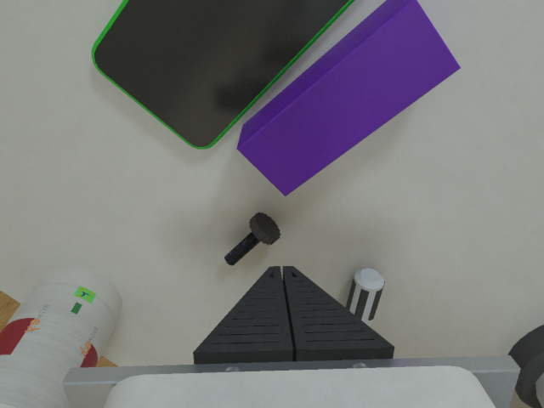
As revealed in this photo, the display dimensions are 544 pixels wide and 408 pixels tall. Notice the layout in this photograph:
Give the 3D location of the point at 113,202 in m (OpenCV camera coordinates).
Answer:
(-0.093, -0.001, 0.241)

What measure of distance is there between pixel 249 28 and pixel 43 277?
0.205 m

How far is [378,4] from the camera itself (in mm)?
179

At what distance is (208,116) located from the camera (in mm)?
201

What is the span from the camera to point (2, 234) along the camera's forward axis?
0.258 metres

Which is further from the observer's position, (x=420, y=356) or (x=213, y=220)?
(x=420, y=356)

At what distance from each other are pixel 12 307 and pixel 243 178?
4.878 ft

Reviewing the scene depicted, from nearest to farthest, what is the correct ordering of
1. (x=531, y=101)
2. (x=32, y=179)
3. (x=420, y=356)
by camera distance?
(x=531, y=101) → (x=32, y=179) → (x=420, y=356)

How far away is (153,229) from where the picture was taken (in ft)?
0.824

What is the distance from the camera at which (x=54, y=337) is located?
0.746ft

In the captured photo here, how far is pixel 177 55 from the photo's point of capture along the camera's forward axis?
0.186 meters

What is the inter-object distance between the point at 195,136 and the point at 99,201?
0.078m

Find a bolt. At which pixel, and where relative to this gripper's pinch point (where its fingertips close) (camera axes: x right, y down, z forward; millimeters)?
[260,232], offset (-10, -15, 53)

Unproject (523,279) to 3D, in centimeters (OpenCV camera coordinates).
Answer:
(15.8, 4.7, 26.1)

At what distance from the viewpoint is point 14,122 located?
216 millimetres

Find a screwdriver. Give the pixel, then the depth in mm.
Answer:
[365,294], 247 mm

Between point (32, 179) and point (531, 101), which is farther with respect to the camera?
point (32, 179)

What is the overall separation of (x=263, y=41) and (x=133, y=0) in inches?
2.23

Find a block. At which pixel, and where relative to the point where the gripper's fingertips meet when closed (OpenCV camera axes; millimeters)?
(347,94), offset (27, -76, -2)

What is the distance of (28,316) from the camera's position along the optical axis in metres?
0.235
